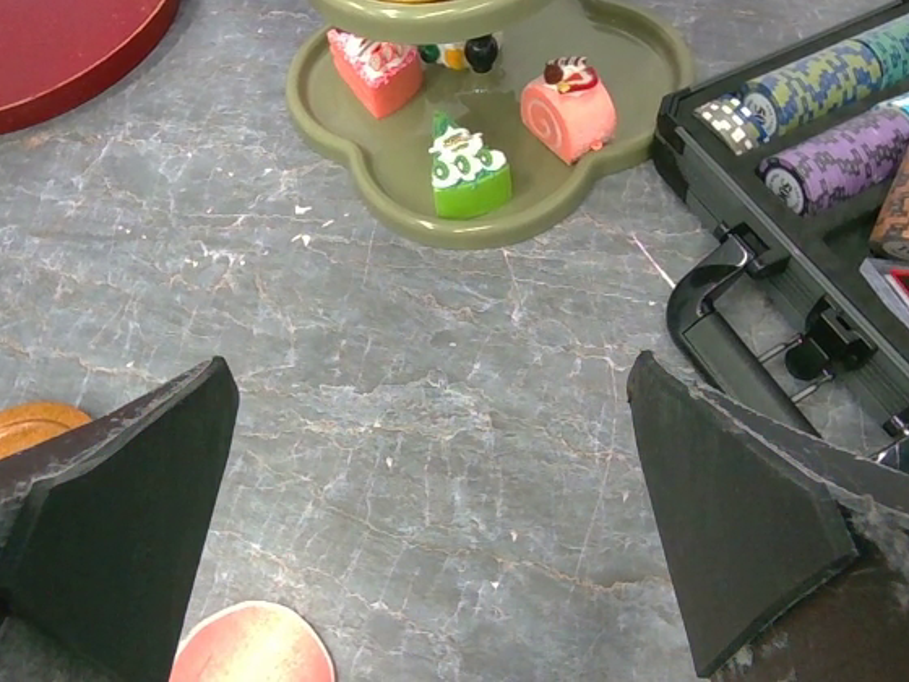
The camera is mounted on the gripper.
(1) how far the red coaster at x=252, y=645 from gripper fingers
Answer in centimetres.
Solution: 24.0
